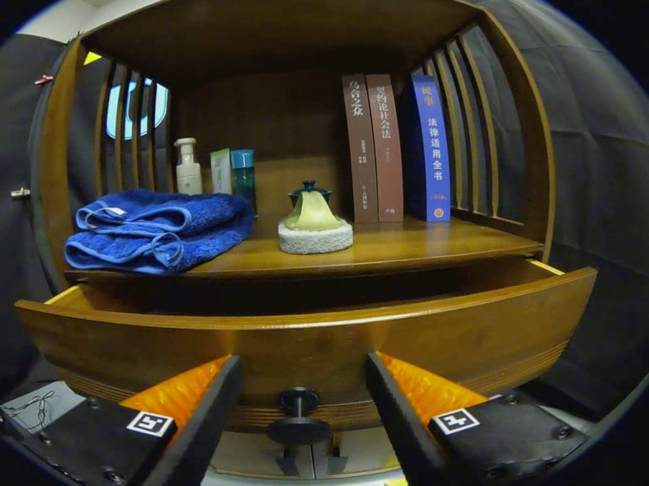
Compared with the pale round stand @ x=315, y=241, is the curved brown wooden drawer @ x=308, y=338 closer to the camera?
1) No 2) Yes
2
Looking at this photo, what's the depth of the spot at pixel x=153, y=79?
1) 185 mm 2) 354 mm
2
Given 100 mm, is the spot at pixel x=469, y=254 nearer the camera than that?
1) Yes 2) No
2
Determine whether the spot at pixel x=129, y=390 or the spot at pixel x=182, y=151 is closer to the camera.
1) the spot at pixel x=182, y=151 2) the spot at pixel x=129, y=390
2
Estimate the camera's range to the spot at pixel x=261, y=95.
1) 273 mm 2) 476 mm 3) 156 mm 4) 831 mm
2
